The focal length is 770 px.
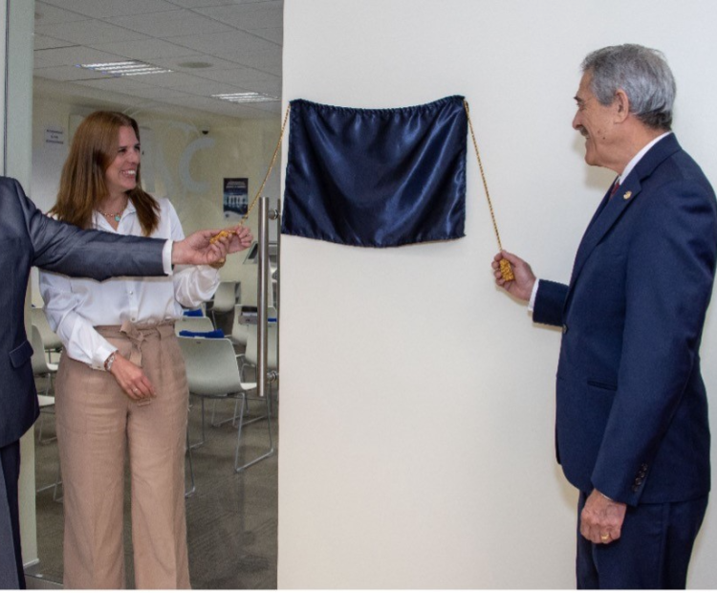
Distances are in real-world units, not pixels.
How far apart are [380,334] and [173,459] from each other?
2.69 ft

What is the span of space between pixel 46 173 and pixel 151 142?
46 centimetres

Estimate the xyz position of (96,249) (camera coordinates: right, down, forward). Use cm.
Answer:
(-76, -14, 225)

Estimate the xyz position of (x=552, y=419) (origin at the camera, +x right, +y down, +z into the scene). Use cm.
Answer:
(61, 39, 244)

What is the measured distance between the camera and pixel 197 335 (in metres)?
3.09

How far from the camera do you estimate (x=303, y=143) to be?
8.79 feet

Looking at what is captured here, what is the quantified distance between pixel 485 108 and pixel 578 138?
312 millimetres

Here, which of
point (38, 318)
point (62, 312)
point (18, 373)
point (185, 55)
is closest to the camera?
point (18, 373)

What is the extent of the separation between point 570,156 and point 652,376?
0.95 metres

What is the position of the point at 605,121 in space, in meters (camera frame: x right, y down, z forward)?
(0.57, -0.41, 1.79)

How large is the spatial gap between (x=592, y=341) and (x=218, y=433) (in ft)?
5.55

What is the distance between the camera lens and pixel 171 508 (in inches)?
103

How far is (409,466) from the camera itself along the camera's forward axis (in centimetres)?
264

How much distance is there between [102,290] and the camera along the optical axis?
2477 millimetres

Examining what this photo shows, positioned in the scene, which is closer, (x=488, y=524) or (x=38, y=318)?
(x=488, y=524)

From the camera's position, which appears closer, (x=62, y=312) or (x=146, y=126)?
(x=62, y=312)

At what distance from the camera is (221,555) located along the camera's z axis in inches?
119

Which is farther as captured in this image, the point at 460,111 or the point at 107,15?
the point at 107,15

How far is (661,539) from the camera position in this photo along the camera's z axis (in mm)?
1727

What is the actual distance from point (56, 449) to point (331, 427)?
1.30 metres

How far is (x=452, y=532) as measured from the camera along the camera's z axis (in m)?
2.59

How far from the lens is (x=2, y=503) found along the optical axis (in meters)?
1.99

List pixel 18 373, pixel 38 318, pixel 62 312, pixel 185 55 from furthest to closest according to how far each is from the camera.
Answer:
pixel 38 318 → pixel 185 55 → pixel 62 312 → pixel 18 373
